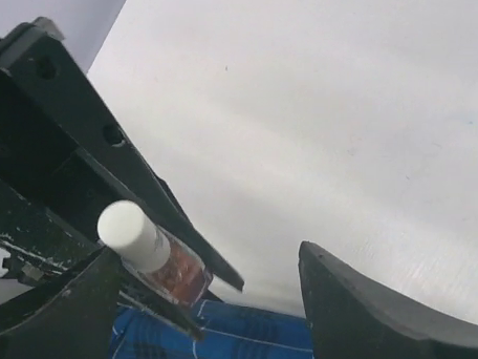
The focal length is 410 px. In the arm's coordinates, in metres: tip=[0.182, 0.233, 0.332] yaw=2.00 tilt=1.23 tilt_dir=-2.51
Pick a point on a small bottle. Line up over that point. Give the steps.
Small bottle: at (153, 254)
Spot straight below the gripper: (372, 299)
Error right in the picture ≈ -0.014 m
Error up in the picture ≈ -0.002 m
Picture right, in the arm's axes = (cos(yaw), sin(yaw)) = (cos(2.00), sin(2.00)) = (-0.416, 0.909)
Picture up, in the arm's axes = (-sin(yaw), cos(yaw)) = (-0.909, -0.416)
Move = error right × picture right + error up × picture up = -0.014 × (-0.416, 0.909) + (-0.002) × (-0.909, -0.416) = (0.008, -0.012) m
Goal = tip + move = (0.182, 0.233) + (0.008, -0.012) = (0.190, 0.221) m
Length of the move = √(0.008² + (-0.012)²) = 0.014 m
Lined up already (within 0.02 m)? 0.014 < 0.02, so yes
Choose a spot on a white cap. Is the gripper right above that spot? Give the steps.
White cap: at (125, 228)
Spot straight below the gripper: (372, 299)
Error right in the picture ≈ -0.011 m
Error up in the picture ≈ 0.003 m
Picture right, in the arm's axes = (cos(yaw), sin(yaw)) = (cos(2.00), sin(2.00)) = (-0.416, 0.909)
Picture up, in the arm's axes = (-sin(yaw), cos(yaw)) = (-0.909, -0.416)
Move = error right × picture right + error up × picture up = -0.011 × (-0.416, 0.909) + 0.003 × (-0.909, -0.416) = (0.002, -0.011) m
Goal = tip + move = (0.182, 0.233) + (0.002, -0.011) = (0.184, 0.222) m
Length of the move = √(0.002² + (-0.011)²) = 0.011 m
Lined up (within 0.02 m)? 0.011 < 0.02, so yes
